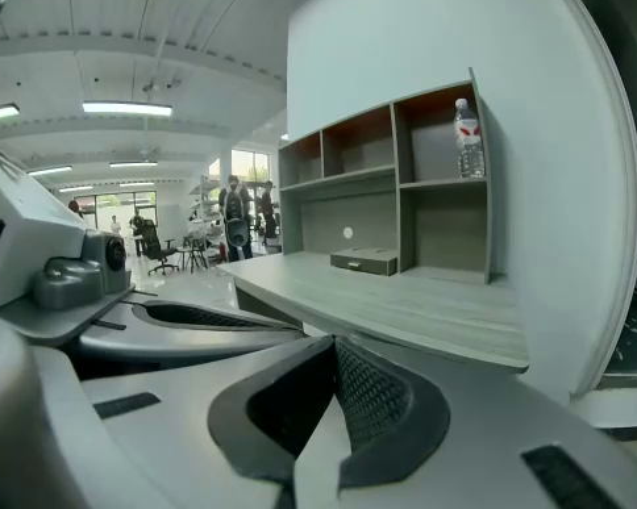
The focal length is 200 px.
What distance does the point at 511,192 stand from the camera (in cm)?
39.3

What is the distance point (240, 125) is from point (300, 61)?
9.888 feet

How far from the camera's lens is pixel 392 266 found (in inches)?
22.11

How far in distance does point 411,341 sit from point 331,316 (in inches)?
6.27

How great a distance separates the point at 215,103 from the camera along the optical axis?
2350mm

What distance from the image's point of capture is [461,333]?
0.256 meters

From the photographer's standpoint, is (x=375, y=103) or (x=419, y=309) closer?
(x=419, y=309)

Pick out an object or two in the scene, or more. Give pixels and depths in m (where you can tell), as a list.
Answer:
- water bottle (470, 138)
- desk (404, 304): 0.381 m

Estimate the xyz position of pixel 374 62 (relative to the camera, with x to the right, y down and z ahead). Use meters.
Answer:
(0.197, -0.725, 0.537)

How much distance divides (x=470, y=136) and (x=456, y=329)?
45.5 cm

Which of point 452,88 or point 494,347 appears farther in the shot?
point 452,88

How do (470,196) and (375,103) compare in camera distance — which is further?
(375,103)

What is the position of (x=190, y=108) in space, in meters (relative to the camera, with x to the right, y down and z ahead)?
(-2.070, -2.231, 2.378)

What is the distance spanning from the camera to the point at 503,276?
0.425 m

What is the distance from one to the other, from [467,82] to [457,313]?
56.9 centimetres

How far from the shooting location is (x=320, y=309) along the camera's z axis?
1.324ft

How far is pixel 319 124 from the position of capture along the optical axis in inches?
31.03

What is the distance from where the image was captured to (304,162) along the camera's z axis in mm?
894
